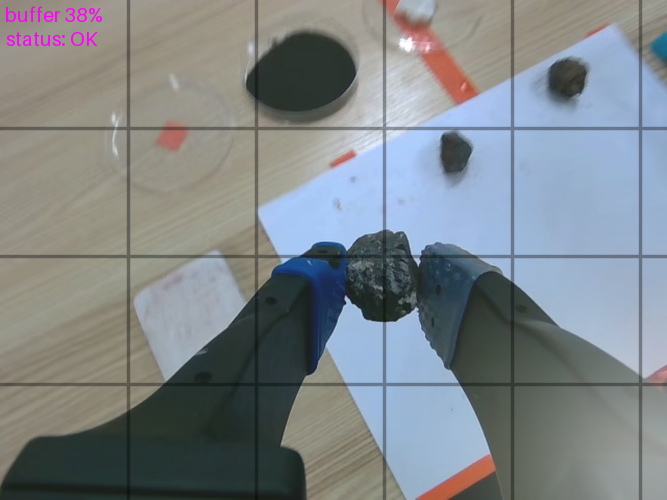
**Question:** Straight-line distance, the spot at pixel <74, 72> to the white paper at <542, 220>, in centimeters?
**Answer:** 35.9 centimeters.

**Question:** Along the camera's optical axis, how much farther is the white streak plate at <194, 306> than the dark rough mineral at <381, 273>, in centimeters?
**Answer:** 11.8 centimeters.

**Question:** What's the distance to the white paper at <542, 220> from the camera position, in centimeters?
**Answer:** 26.4 centimeters.

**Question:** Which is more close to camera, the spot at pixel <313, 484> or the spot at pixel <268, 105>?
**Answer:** The spot at pixel <313, 484>.

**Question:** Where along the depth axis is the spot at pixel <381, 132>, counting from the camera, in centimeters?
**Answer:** 28.7 centimeters.

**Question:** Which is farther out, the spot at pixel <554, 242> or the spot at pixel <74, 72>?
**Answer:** The spot at pixel <74, 72>.

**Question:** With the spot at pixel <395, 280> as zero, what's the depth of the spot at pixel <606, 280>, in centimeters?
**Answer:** 12.5 centimeters.

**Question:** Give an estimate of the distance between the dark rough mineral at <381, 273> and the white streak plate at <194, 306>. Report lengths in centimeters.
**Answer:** 15.7 centimeters.

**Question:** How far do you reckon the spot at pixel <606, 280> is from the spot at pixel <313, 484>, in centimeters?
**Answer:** 21.5 centimeters.

